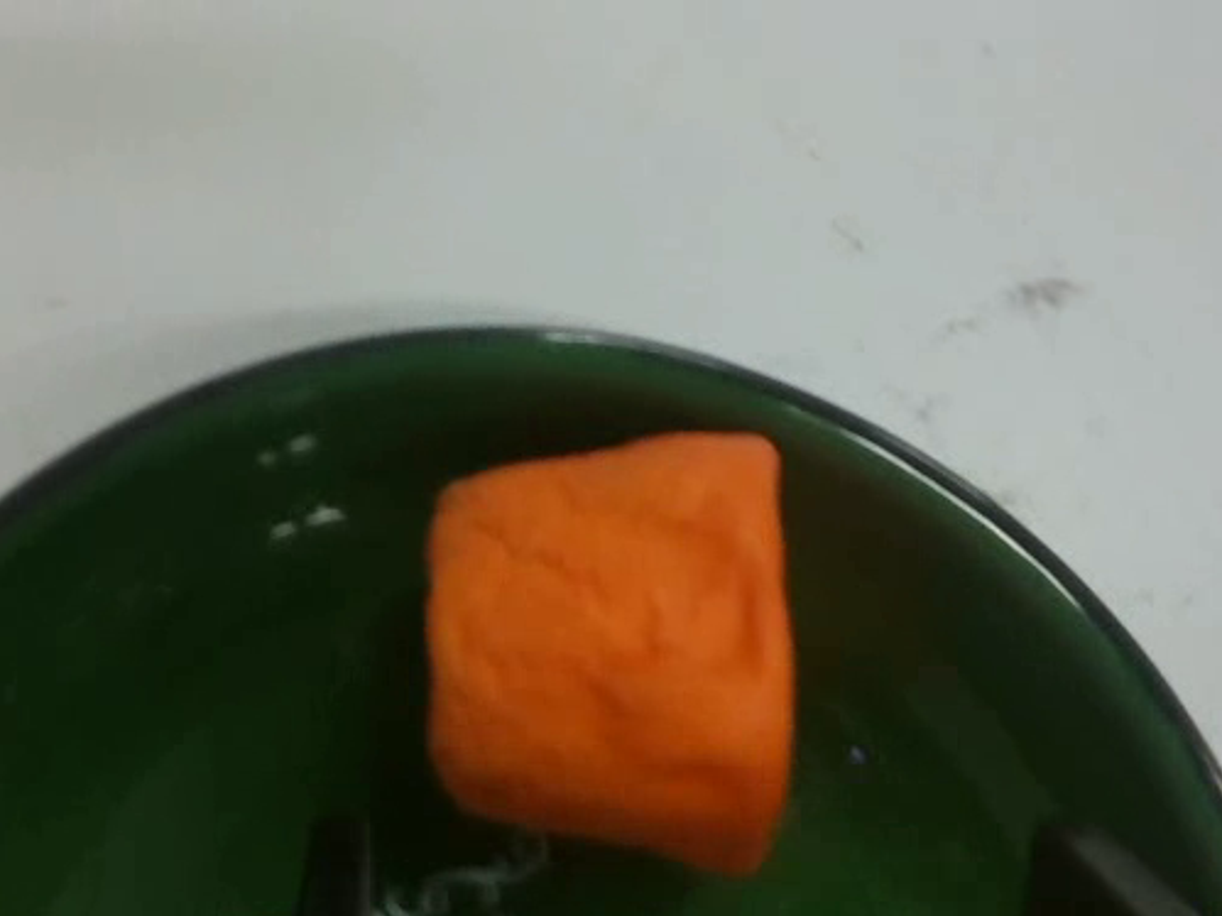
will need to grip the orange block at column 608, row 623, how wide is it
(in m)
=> My estimate is 0.045 metres.
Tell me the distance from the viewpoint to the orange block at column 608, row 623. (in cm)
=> Somewhere near 18.1 centimetres.
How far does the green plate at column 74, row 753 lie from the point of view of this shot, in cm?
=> Roughly 23.3 centimetres.
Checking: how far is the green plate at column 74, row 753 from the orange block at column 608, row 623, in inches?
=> roughly 3.8 inches
